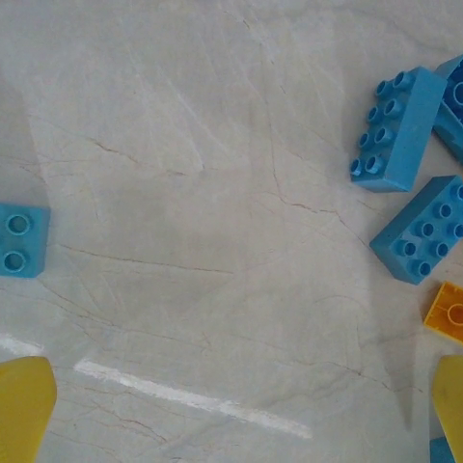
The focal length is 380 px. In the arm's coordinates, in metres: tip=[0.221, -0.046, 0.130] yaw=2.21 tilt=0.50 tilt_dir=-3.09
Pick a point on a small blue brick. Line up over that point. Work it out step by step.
Small blue brick: pixel (0, 236)
Going straight down, the gripper lands at: (178, 290)
Gap right in the image: about -0.079 m
Gap up in the image: about 0.031 m
Image right, in the arm's axes = (cos(yaw), sin(yaw)) = (cos(2.21), sin(2.21)) = (-0.597, 0.803)
Image up, in the arm's axes = (-sin(yaw), cos(yaw)) = (-0.803, -0.597)
Move = gap right * image right + gap up * image up = -0.079 * (-0.597, 0.803) + 0.031 * (-0.803, -0.597) = (0.022, -0.082) m
Target = tip + move = (0.221, -0.046) + (0.022, -0.082) = (0.243, -0.128) m
Length of the move = sqrt(0.022^2 + (-0.082)^2) = 0.085 m
Lined up to begin with (within 0.02 m)? 0.085 >= 0.02, so no
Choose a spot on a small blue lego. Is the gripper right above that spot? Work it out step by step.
Small blue lego: pixel (440, 448)
Going straight down, the gripper lands at: (178, 290)
Gap right in the image: about 0.175 m
Gap up in the image: about -0.119 m
Image right, in the arm's axes = (cos(yaw), sin(yaw)) = (cos(2.21), sin(2.21)) = (-0.597, 0.803)
Image up, in the arm's axes = (-sin(yaw), cos(yaw)) = (-0.803, -0.597)
Move = gap right * image right + gap up * image up = 0.175 * (-0.597, 0.803) + (-0.119) * (-0.803, -0.597) = (-0.009, 0.212) m
Target = tip + move = (0.221, -0.046) + (-0.009, 0.212) = (0.212, 0.166) m
Length of the move = sqrt((-0.009)^2 + 0.212^2) = 0.212 m
Lined up (within 0.02 m)? 0.212 >= 0.02, so no
